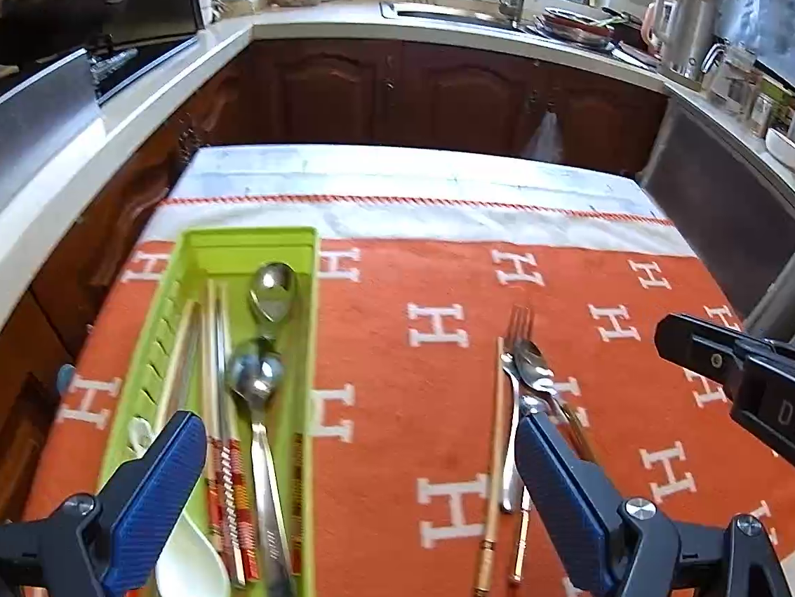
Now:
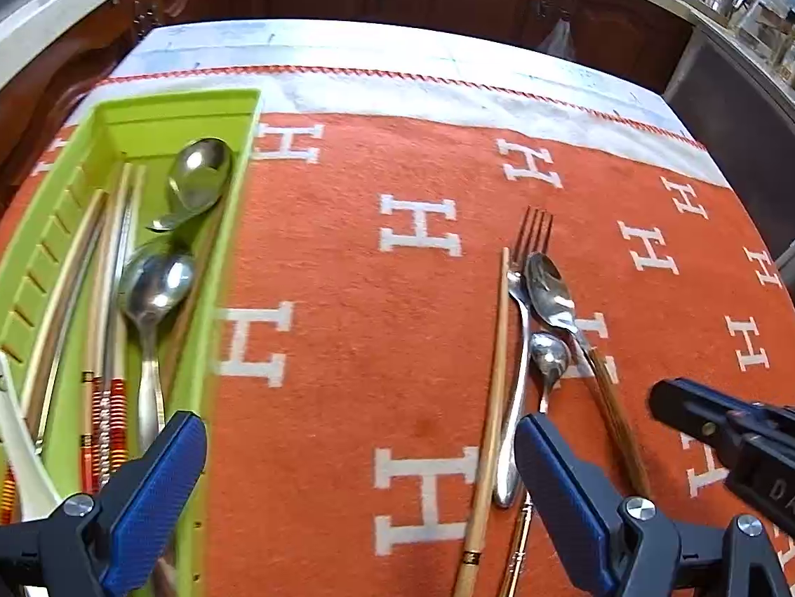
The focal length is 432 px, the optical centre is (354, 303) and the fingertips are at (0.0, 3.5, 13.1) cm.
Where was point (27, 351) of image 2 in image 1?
[152, 420]
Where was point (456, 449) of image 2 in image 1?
[472, 475]
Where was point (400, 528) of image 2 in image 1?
[438, 529]
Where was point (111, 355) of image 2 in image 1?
[225, 423]
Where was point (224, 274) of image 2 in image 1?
[302, 367]
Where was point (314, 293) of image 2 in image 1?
[366, 377]
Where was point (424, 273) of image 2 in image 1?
[443, 360]
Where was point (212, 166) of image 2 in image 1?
[283, 286]
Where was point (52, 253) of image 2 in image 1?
[164, 348]
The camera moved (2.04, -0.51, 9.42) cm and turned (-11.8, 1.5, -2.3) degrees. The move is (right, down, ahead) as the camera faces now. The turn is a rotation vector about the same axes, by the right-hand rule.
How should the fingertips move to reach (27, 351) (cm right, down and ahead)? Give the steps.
Match in image 1: (152, 420)
Lens distortion: too large to triangulate
Depth by eye ≈ 16.9 cm
Right of the camera ≈ -16.3 cm
Down from the camera ≈ 2.4 cm
Offset = (right, down, depth) − fingertips = (-16.3, 2.4, 16.9) − (0.0, 3.5, 13.1) = (-16.3, -1.1, 3.8) cm
Between the fingers? no
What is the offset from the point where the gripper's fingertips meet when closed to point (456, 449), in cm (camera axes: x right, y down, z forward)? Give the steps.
Match in image 1: (472, 475)
Lens distortion: too large to triangulate
Depth by eye ≈ 17.7 cm
Right of the camera ≈ 4.4 cm
Down from the camera ≈ 6.4 cm
Offset = (right, down, depth) − fingertips = (4.4, 6.4, 17.7) − (0.0, 3.5, 13.1) = (4.4, 2.9, 4.6) cm
Between the fingers? no
